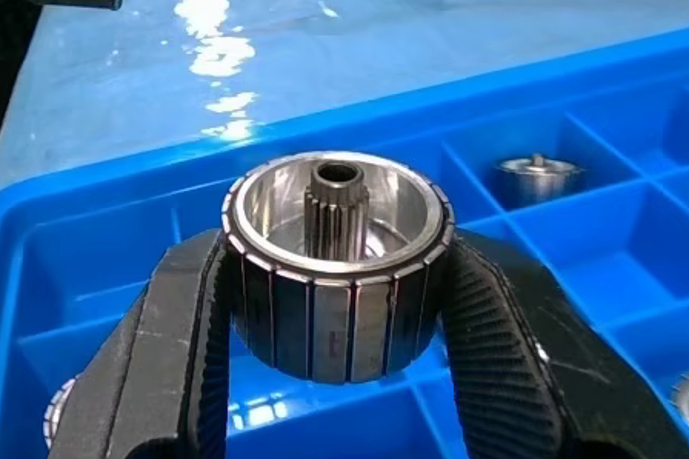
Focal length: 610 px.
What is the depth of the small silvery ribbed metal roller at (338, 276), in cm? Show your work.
Real size ≈ 3.5 cm
Endpoints: (338, 153), (338, 382)
Apparent size = 382 - 153 = 229 px
Depth = focal length * real size / apparent size = 610 * 3.5 / 229 = 9.3 cm
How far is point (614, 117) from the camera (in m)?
0.24
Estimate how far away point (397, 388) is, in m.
0.16
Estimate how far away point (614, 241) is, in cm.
21.5
